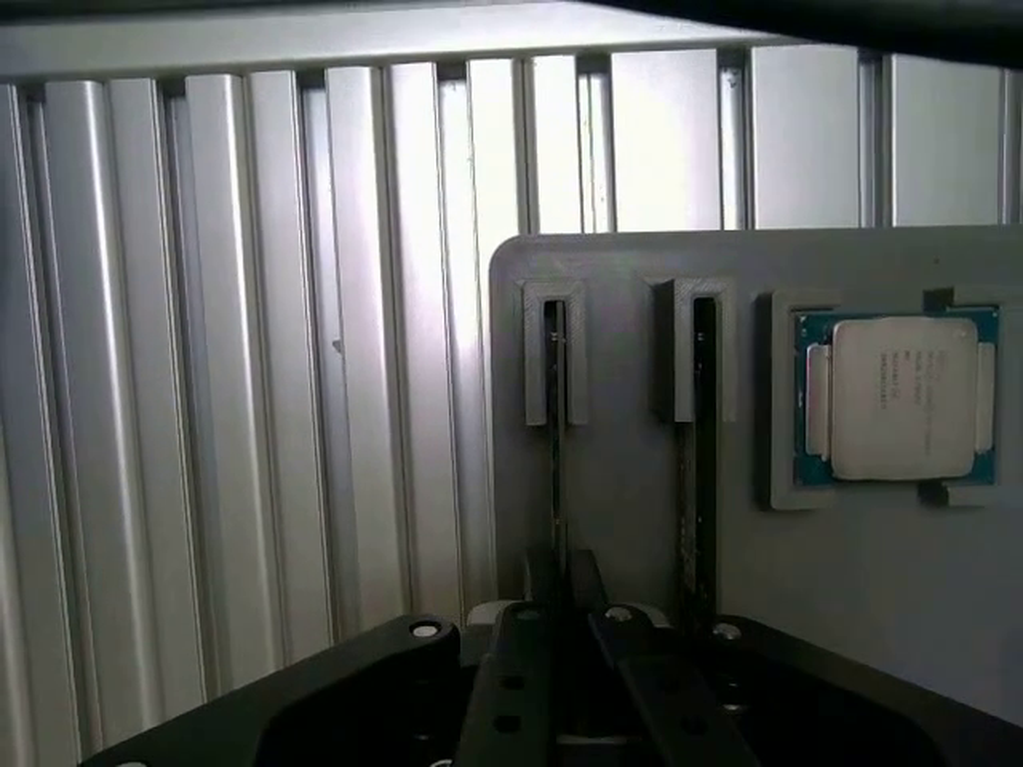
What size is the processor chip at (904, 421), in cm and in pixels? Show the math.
True size ≈ 4.2 cm
Edge pixels: (904, 317), (904, 478)
Size in the image = 478 - 317 = 161 px
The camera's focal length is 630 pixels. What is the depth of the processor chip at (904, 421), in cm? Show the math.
Distance from the camera = focal length × true size / size in the image = 630 × 4.2 / 161 = 16.4 cm
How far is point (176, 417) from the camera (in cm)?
18.6
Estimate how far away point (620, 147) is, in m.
0.178
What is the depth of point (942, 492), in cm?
16.8
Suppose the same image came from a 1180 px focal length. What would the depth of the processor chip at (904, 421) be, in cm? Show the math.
Distance from the camera = focal length × true size / size in the image = 1180 × 4.2 / 161 = 30.8 cm
